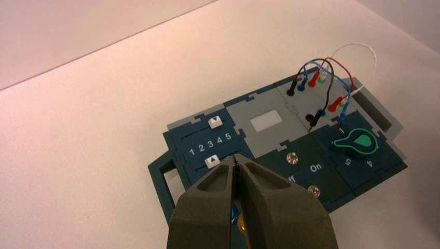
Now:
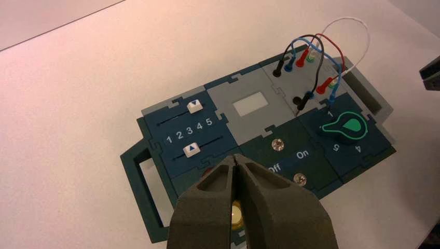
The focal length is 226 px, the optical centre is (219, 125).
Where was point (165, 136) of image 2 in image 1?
[188, 148]
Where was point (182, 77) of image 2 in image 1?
[201, 96]
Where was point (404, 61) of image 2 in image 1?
[413, 82]
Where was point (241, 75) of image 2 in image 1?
[257, 94]
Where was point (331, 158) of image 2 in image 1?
[344, 172]
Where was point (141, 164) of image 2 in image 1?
[165, 174]
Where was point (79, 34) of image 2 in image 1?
[110, 58]
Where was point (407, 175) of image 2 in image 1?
[421, 192]
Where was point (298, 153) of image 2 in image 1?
[312, 167]
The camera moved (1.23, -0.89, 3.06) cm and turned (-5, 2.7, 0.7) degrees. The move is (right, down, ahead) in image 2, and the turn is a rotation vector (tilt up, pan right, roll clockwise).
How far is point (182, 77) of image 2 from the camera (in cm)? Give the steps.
Same point in image 1: (201, 96)
Lens distortion: small
Corrected for the turn = (201, 96) rotated by (5, -2.7, -0.7) degrees = (189, 76)
Shift in x = 189 - 182 = 7 px, too small to triangulate
Depth ≈ 45.3 cm
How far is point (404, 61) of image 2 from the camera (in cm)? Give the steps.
Same point in image 1: (413, 82)
Lens distortion: small
Corrected for the turn = (413, 82) rotated by (5, -2.7, -0.7) degrees = (398, 61)
Shift in x = 398 - 404 = -6 px, too small to triangulate
Depth ≈ 49.3 cm
